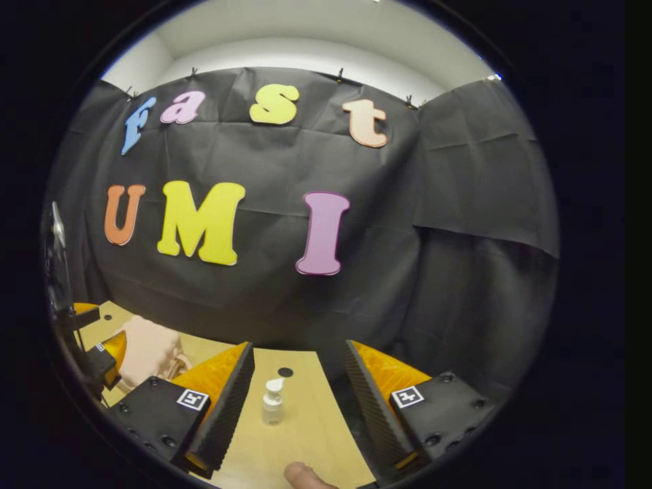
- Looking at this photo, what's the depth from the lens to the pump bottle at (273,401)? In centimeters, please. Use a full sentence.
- The camera is separated from the pump bottle at (273,401) by 33.7 cm.
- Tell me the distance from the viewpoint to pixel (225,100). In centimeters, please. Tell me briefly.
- In camera coordinates, pixel (225,100) has a depth of 63.9 cm.
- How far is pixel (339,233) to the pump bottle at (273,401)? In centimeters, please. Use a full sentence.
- From pixel (339,233) to the pump bottle at (273,401) it is 61.2 cm.
